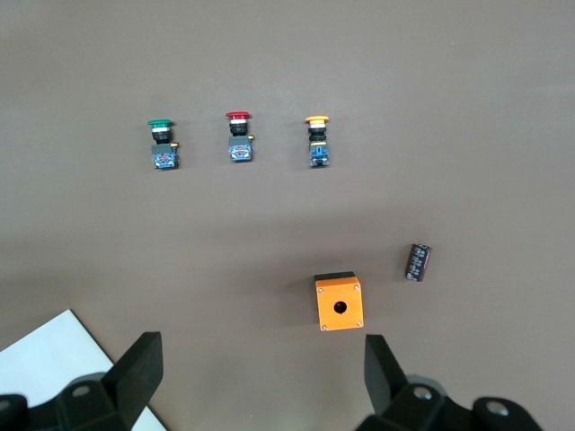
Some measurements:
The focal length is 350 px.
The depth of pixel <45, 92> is 58.0 centimeters.
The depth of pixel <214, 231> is 61.7 centimeters.
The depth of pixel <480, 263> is 62.4 centimeters.
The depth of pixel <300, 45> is 56.5 centimeters.
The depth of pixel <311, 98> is 57.9 centimeters.
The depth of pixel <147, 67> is 57.2 centimeters.
